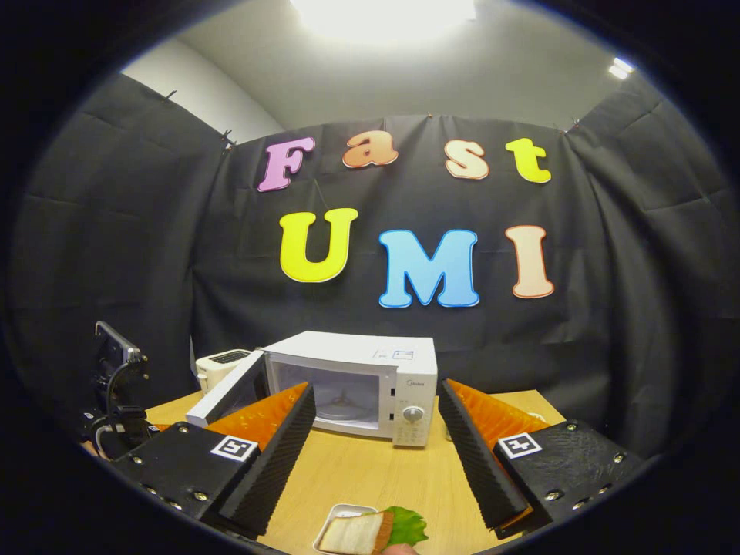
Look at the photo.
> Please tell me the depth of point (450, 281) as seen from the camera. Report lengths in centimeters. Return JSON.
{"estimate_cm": 81.0}
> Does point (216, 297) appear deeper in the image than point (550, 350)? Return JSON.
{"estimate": true}
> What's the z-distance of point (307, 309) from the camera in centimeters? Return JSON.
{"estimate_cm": 89.3}
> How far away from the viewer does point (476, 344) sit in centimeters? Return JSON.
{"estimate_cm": 76.1}
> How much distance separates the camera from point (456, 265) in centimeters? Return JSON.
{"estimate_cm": 81.3}
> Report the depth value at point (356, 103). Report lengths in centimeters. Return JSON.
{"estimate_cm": 186.6}
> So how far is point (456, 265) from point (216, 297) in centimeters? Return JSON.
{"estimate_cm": 98.8}
